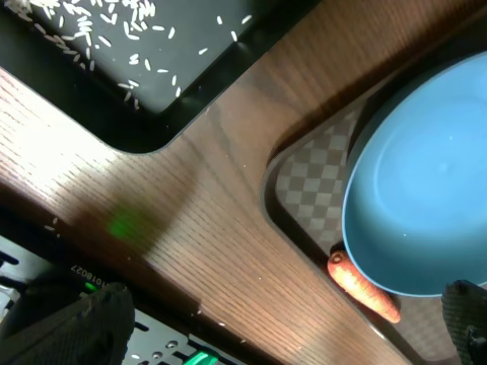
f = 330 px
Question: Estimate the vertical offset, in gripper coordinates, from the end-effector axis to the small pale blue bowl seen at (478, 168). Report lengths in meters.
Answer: down: 0.037

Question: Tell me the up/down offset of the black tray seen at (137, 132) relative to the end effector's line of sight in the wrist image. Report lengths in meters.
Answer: up: 0.013

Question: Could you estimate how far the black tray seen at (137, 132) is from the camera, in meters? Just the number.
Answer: 0.197

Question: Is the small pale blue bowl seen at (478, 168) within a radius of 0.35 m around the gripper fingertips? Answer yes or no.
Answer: Yes

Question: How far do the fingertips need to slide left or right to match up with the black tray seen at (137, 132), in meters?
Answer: left: 0.088

